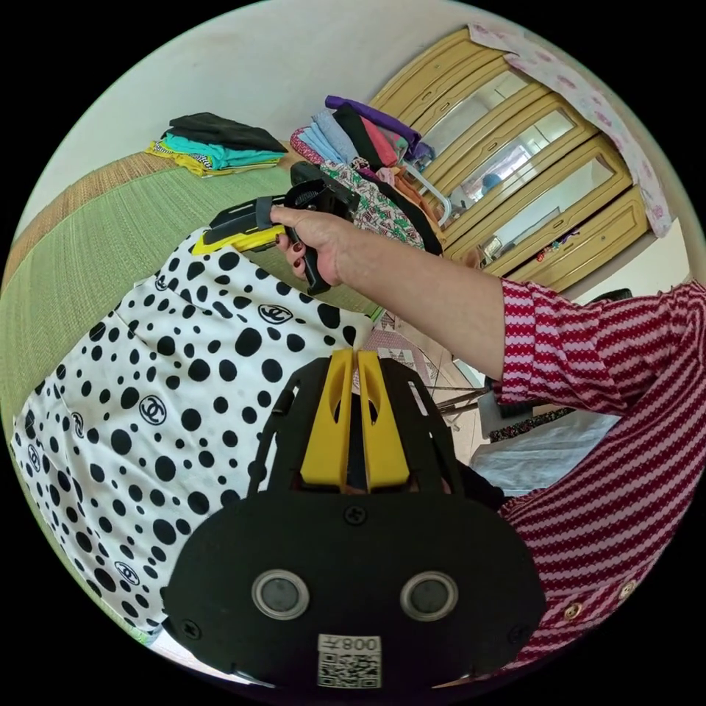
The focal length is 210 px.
### Please give distance of the surface at (373, 204) from the surface at (376, 530). Give it in cm.
approx. 97.4 centimetres

### Please give distance of the surface at (409, 223) from the surface at (454, 226). Give it in cm.
approx. 81.7 centimetres

### Please give distance of the surface at (449, 186) from the surface at (350, 181). Give it in cm.
approx. 90.9 centimetres

### For my depth test, please say which of the surface at (409, 223) and the surface at (518, 254) is the farther object.
the surface at (518, 254)

### Determine whether the surface at (350, 181) is positioned at a distance of less than 130 centimetres from the camera.
yes

### Okay, how far behind the surface at (376, 530) does the surface at (449, 186) sit (cm)?
approx. 104.9 centimetres

### How far does the camera sit from the surface at (373, 204) (cm)?
approx. 72.2 centimetres

### Checking: how far is the surface at (454, 226) from my camera right now (cm)?
approx. 129.5 centimetres

